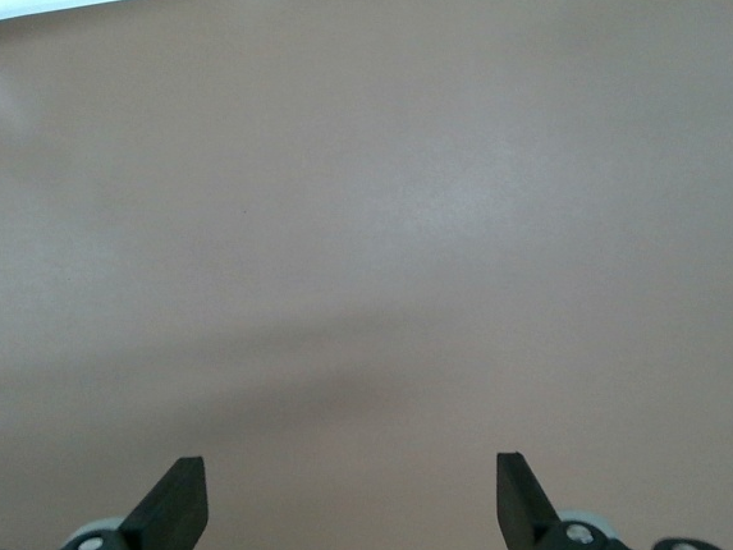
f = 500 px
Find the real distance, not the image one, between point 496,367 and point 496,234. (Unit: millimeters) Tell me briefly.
Point 496,367 and point 496,234 sit about 173 mm from each other.
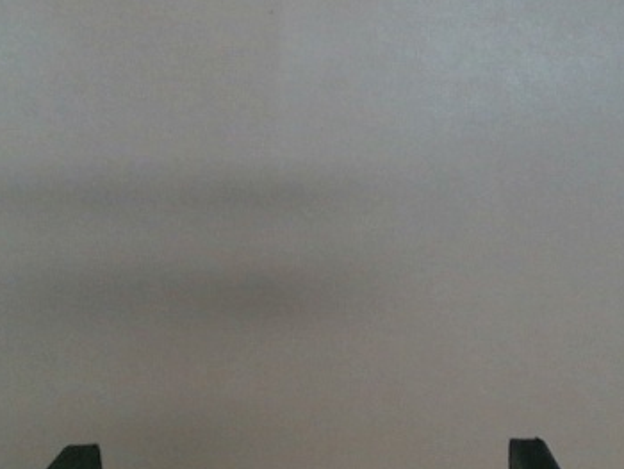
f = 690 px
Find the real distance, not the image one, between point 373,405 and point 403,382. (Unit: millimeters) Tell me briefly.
Point 373,405 and point 403,382 sit about 36 mm from each other.
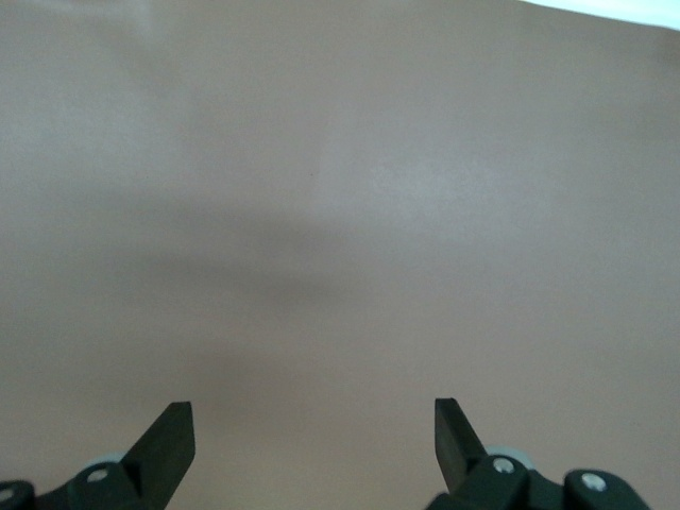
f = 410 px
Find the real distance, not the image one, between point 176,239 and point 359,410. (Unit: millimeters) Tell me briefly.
Point 176,239 and point 359,410 sit about 389 mm from each other.
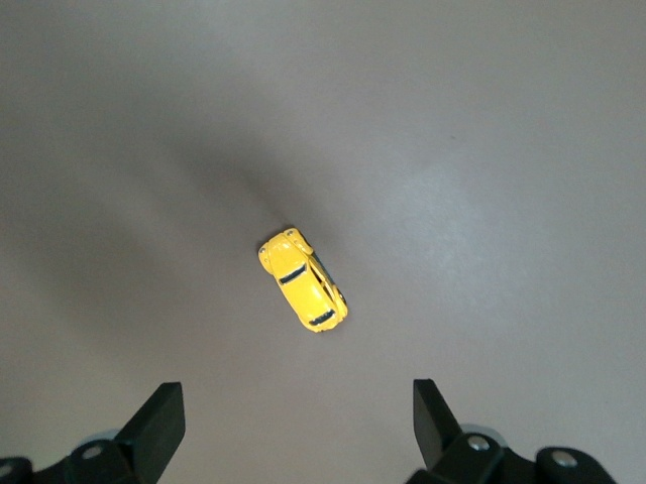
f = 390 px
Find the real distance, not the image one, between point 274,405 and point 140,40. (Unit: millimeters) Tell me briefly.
Point 274,405 and point 140,40 sit about 378 mm from each other.
